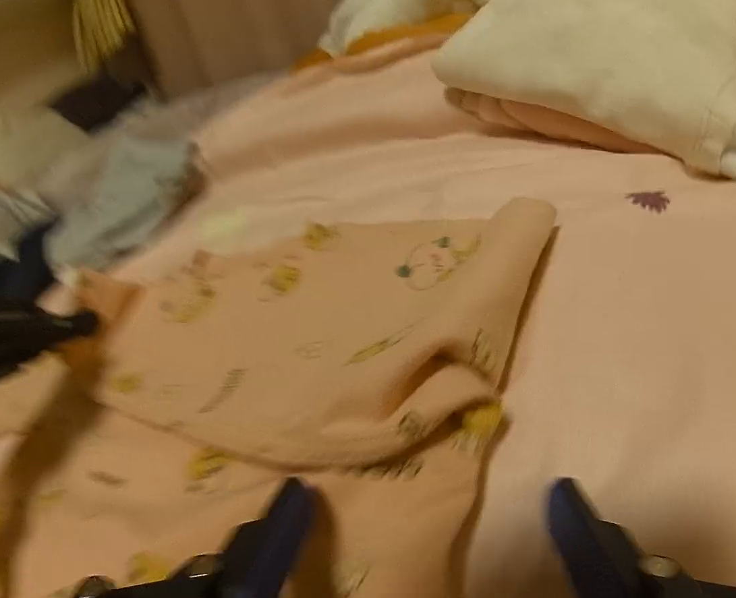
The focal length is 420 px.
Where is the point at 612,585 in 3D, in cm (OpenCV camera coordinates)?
(4.7, 5.4, 5.6)

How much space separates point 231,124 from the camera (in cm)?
52.5

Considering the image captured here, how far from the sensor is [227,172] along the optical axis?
527 millimetres

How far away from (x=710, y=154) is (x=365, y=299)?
236mm

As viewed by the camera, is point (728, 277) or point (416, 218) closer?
point (728, 277)

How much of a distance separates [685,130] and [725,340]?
0.17 meters

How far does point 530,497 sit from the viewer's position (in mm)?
100

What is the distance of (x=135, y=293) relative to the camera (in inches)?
11.56

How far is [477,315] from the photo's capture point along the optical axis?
0.469 ft

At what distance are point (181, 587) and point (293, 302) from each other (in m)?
0.16

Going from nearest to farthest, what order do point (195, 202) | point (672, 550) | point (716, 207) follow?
point (672, 550) < point (716, 207) < point (195, 202)

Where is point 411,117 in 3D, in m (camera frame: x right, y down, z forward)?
(0.037, -0.182, 0.386)

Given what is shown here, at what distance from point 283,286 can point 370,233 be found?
0.191ft

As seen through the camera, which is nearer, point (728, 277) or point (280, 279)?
point (728, 277)

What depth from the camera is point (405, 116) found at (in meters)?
0.39

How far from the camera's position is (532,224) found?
0.18 m

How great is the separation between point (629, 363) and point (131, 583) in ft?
0.64

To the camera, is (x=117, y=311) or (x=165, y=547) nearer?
(x=165, y=547)

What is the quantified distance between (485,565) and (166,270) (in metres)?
0.36

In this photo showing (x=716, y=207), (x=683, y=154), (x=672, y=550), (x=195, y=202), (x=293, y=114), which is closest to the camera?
(x=672, y=550)

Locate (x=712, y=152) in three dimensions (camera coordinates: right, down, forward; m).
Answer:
(0.210, -0.108, 0.186)

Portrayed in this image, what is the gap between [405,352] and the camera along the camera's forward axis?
13.9 centimetres

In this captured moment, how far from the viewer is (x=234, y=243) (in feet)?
1.09
